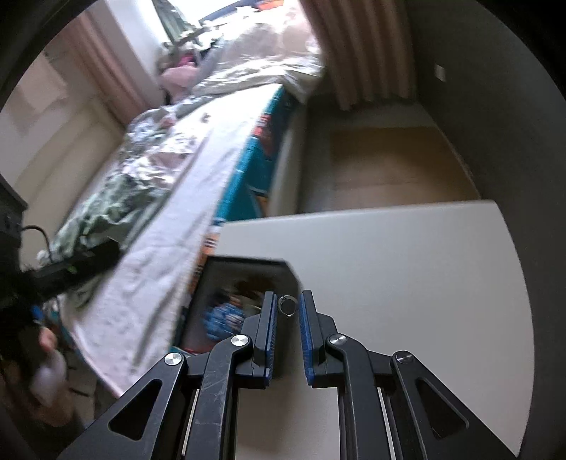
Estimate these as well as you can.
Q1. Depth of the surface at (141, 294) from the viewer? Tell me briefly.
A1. In camera coordinates, the surface at (141, 294) has a depth of 32.9 cm.

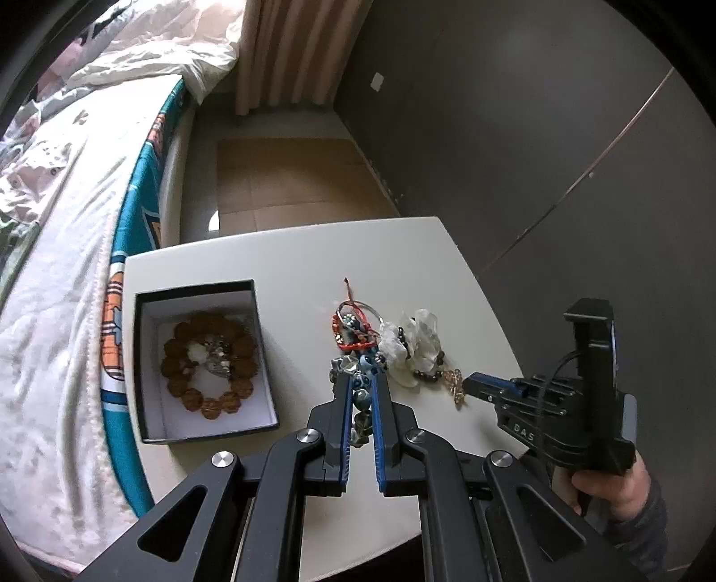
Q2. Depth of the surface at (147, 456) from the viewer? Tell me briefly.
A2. In camera coordinates, the surface at (147, 456) has a depth of 15.9 cm.

